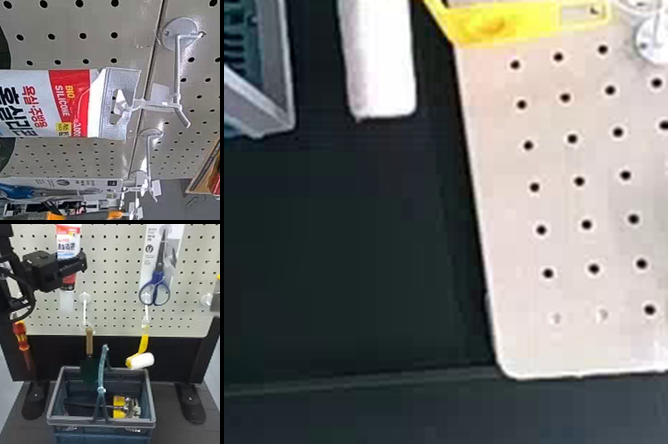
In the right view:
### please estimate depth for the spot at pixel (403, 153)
The distance between the lens and the spot at pixel (403, 153) is 18.4 in.

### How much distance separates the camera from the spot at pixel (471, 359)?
The distance from the camera to the spot at pixel (471, 359) is 18.0 in.

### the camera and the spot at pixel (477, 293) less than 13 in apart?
No

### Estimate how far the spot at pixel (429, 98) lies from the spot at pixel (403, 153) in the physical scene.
Measured point to point, the spot at pixel (403, 153) and the spot at pixel (429, 98) are 1.8 in apart.

